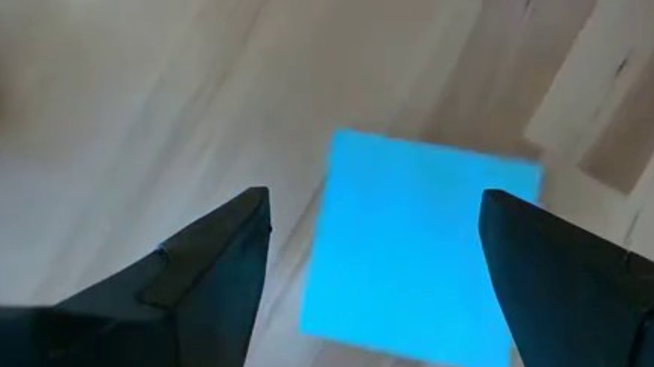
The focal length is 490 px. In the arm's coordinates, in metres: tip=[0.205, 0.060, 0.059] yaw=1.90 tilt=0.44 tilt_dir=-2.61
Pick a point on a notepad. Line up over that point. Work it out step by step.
Notepad: at (420, 246)
Where the gripper would land: (387, 197)
Gap right in the picture ≈ 0.011 m
Gap up in the picture ≈ -0.017 m
Picture right, in the arm's axes = (cos(yaw), sin(yaw)) = (cos(1.90), sin(1.90)) = (-0.323, 0.946)
Picture up, in the arm's axes = (-sin(yaw), cos(yaw)) = (-0.946, -0.323)
Move = gap right × picture right + gap up × picture up = 0.011 × (-0.323, 0.946) + (-0.017) × (-0.946, -0.323) = (0.013, 0.016) m
Target = tip + move = (0.205, 0.060) + (0.013, 0.016) = (0.218, 0.076) m
Distance to move = √(0.013² + 0.016²) = 0.021 m
Lined up before moving (within 0.02 m)? 0.021 ≥ 0.02, so no
